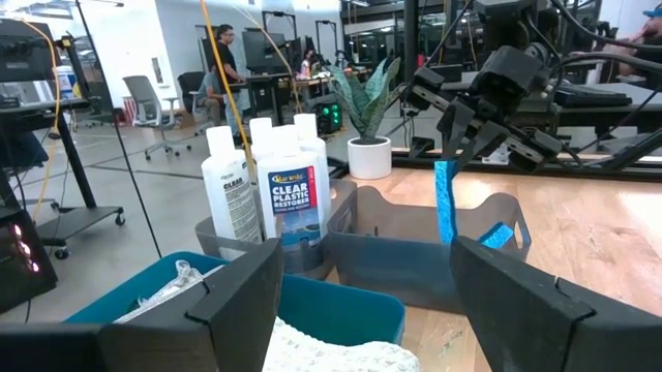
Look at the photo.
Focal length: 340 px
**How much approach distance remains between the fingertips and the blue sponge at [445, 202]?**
around 22.5 cm

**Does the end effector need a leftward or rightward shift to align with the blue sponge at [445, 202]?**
right

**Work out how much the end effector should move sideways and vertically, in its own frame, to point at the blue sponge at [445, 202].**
10.4 cm to the right; 7.5 cm down

